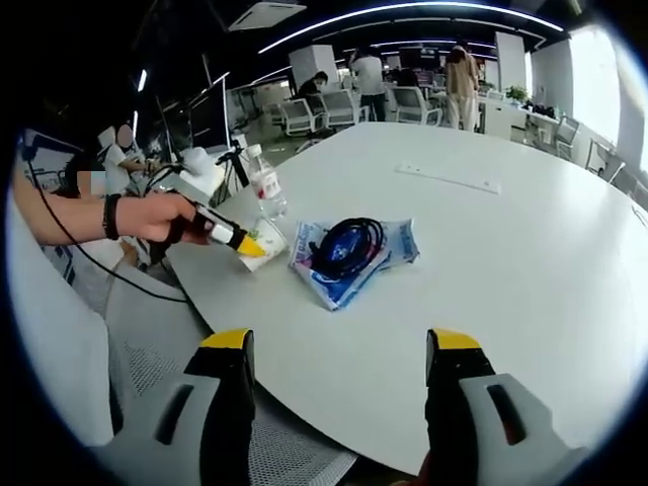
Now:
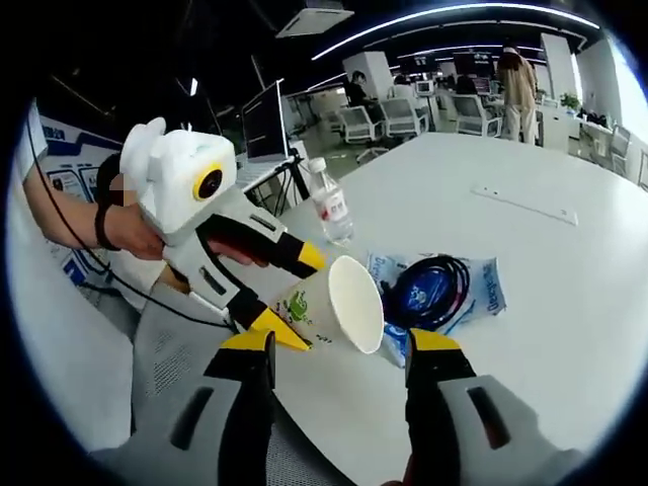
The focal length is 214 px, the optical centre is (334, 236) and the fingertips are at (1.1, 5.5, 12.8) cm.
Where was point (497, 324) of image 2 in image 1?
[414, 271]
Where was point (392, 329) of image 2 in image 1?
[319, 277]
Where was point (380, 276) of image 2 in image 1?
[308, 239]
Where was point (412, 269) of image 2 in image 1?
[334, 230]
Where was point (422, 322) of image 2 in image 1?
[345, 271]
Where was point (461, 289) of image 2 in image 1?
[375, 241]
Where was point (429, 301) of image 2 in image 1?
[348, 253]
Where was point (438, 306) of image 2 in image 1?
[355, 255]
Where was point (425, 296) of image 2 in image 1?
[346, 251]
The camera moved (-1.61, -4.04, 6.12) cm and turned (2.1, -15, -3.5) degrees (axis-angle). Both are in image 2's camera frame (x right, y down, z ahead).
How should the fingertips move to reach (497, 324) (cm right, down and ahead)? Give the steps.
In image 1: (414, 271)
Lens distortion: too large to triangulate
Depth ≈ 19.7 cm
Right of the camera ≈ 20.8 cm
Down from the camera ≈ 11.3 cm
From the fingertips = (right, down, depth) - fingertips = (20.8, 11.3, 19.7) - (1.1, 5.5, 12.8) = (19.7, 5.8, 6.9) cm
Would the fingertips close on that exact spot? no
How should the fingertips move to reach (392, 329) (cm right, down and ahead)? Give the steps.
In image 1: (319, 277)
Lens distortion: too large to triangulate
Depth ≈ 22.8 cm
Right of the camera ≈ 6.8 cm
Down from the camera ≈ 11.0 cm
From the fingertips = (right, down, depth) - fingertips = (6.8, 11.0, 22.8) - (1.1, 5.5, 12.8) = (5.7, 5.5, 10.0) cm
Would the fingertips close on that exact spot? no
